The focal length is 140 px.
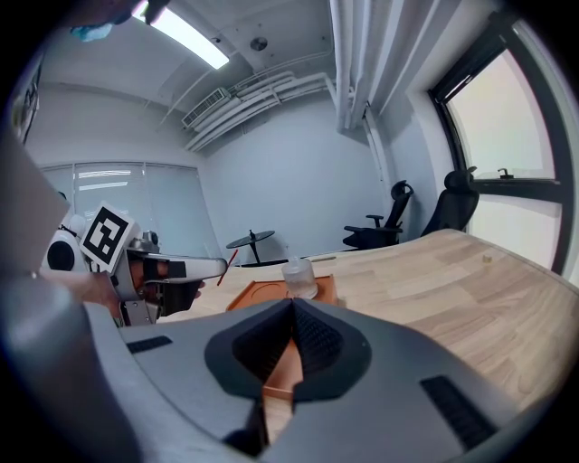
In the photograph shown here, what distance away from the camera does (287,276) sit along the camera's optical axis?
272mm

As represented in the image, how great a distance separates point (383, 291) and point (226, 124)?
9.036 feet

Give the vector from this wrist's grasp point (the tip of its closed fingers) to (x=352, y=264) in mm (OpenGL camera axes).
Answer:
(240, -75, -388)

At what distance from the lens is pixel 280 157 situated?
204.2cm

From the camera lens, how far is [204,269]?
6.16 inches

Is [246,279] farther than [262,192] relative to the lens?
No

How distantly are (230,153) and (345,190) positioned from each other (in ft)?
7.049

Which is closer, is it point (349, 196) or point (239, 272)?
point (239, 272)

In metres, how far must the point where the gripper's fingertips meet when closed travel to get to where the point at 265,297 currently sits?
0.246

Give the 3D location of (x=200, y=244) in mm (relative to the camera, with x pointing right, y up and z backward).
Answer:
(-1645, -240, -2197)

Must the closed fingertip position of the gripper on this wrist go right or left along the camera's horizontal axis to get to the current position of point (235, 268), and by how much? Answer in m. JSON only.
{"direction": "left", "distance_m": 0.346}

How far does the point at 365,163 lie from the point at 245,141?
2043 millimetres

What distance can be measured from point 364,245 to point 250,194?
193.9cm

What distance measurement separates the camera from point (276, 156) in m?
2.057

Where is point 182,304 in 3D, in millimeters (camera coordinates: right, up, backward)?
(-160, -107, -155)

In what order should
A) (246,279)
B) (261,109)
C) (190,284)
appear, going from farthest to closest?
(261,109)
(246,279)
(190,284)

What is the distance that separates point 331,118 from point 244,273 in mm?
2380

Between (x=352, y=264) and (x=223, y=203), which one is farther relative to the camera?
(x=223, y=203)

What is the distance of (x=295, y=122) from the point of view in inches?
73.24

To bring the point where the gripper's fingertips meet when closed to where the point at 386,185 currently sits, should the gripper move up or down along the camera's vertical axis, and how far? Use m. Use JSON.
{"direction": "up", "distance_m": 0.578}

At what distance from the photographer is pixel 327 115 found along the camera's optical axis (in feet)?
5.629

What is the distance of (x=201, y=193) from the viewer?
233.8 centimetres

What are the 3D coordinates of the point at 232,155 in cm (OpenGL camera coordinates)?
(-108.7, 141.4, -223.2)

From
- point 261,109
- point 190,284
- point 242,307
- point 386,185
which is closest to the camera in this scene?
point 190,284

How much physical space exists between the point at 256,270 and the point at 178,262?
23.08 inches

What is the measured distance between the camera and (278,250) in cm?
243.4

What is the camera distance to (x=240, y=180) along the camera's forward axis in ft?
7.507
